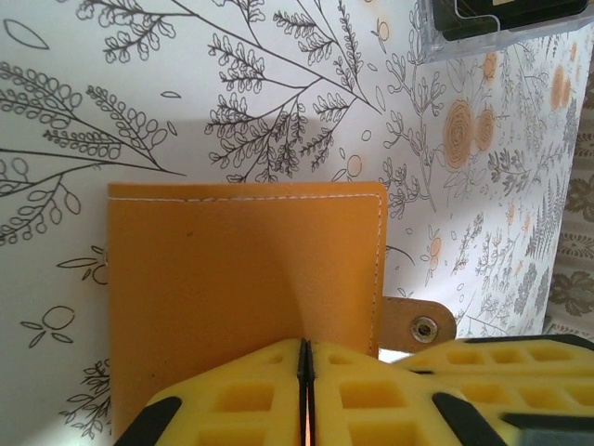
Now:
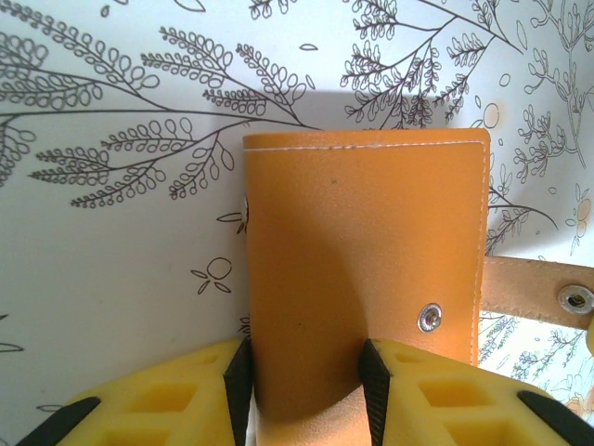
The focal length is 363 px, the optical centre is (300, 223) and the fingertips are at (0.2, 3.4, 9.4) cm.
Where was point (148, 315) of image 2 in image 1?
out of view
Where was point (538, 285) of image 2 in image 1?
[397, 319]
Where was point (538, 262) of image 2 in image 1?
[397, 298]
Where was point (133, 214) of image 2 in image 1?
out of view
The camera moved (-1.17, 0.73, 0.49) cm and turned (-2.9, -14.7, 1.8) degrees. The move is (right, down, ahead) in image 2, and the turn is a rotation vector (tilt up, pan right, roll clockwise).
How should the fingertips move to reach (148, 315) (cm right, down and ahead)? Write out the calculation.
Match in image 1: out of view, so can't triangulate
Estimated depth ≈ 8.1 cm
Right of the camera = (x - centre x) · depth / focal length = (148 - 300) · 8.1 / 363 = -3.4 cm
Down from the camera = (y - centre y) · depth / focal length = (315 - 223) · 8.1 / 363 = 2.1 cm
From the fingertips = (right, down, depth) - fingertips = (-3.4, 2.1, 8.1) - (0.2, 3.4, 9.4) = (-3.6, -1.3, -1.3) cm
Is that point where the fingertips would close? no
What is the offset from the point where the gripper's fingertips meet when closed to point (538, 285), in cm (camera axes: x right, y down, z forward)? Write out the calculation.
Match in image 1: (397, 319)
Lens distortion: too large to triangulate
Estimated depth ≈ 12.1 cm
Right of the camera ≈ 8.1 cm
Down from the camera ≈ 2.1 cm
From the fingertips = (right, down, depth) - fingertips = (8.1, 2.1, 12.1) - (0.2, 3.4, 9.4) = (7.9, -1.3, 2.7) cm
Is that point where the fingertips would close? no
